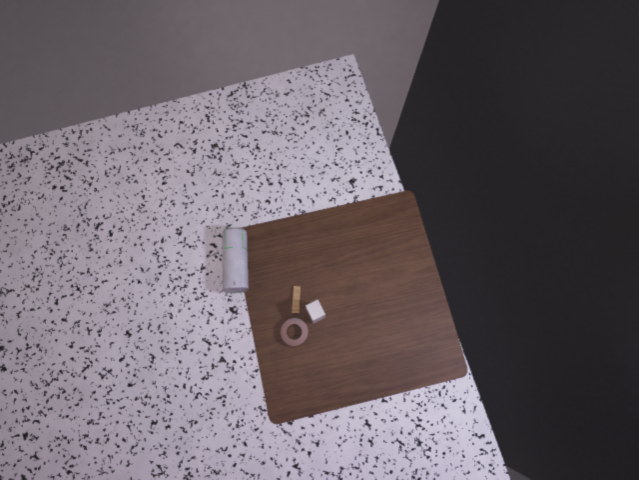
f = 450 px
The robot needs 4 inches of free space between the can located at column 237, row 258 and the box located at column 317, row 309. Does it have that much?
yes
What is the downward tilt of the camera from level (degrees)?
75 degrees
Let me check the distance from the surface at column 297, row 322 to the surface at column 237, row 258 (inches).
7 inches
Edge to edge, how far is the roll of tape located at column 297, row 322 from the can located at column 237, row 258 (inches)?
4 inches
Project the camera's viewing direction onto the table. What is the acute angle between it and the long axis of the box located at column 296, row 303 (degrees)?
2 degrees
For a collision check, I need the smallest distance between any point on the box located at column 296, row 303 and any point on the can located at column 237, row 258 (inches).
4 inches
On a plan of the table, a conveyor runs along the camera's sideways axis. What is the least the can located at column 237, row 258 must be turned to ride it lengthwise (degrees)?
86 degrees
